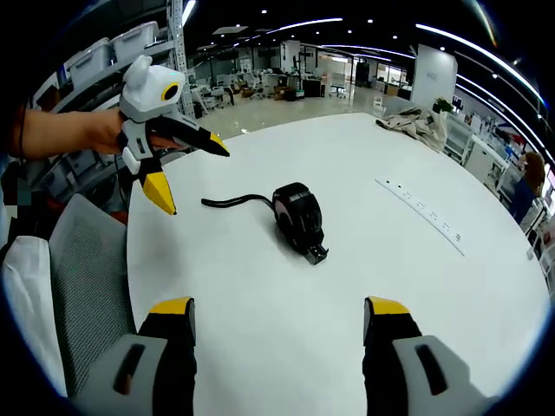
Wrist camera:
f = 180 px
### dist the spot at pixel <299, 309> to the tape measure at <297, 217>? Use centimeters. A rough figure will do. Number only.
12

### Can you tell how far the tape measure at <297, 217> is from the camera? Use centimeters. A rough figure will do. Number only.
24

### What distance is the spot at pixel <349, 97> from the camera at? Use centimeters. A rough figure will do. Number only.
433

